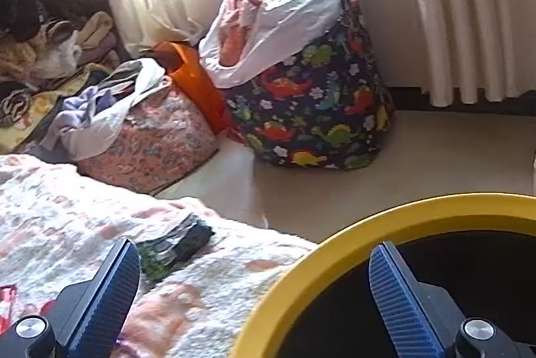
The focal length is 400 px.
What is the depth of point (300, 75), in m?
1.082
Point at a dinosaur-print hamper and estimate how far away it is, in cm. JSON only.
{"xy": [321, 108], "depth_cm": 112.5}
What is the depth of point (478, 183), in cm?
99.2
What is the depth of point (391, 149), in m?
1.267
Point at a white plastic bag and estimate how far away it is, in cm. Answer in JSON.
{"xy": [302, 10], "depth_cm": 101.8}
